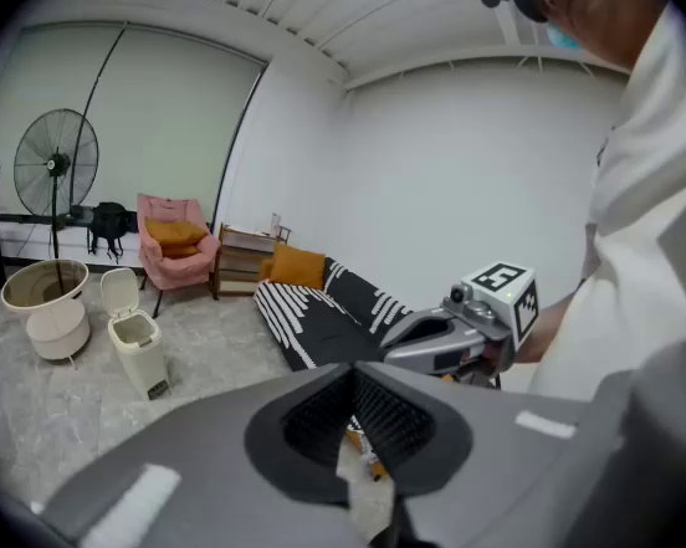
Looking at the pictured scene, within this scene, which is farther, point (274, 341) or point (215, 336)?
point (274, 341)

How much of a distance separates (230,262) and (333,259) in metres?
1.16

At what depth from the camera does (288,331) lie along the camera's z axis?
1170 millimetres

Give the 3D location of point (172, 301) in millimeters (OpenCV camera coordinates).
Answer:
(-1562, 250, 1361)

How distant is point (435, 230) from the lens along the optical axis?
122.7cm

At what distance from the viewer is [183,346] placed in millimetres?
1036

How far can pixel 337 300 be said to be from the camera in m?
1.70

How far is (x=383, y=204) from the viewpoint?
1.54 metres

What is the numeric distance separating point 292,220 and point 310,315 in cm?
135.6

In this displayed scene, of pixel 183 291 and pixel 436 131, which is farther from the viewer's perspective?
pixel 183 291

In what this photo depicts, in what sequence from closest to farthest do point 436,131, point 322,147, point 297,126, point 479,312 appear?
point 479,312 < point 436,131 < point 297,126 < point 322,147

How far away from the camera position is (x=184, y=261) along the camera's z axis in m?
1.29

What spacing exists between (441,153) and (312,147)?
5.044ft

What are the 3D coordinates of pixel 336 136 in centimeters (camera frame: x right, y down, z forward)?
(-8.8, -173.3, 204.3)

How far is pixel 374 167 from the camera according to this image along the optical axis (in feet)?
5.32

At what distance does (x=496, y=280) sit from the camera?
18.3cm

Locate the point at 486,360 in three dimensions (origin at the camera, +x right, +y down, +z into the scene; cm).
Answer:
(15.6, 9.5, 16.4)

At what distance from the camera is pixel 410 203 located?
1366 mm

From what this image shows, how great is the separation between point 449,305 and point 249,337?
5.126 feet

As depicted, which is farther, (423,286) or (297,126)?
(297,126)

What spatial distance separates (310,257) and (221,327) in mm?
1016

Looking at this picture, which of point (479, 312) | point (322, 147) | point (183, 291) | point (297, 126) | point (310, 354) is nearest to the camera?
point (479, 312)

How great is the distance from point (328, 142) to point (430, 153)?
56.32 inches
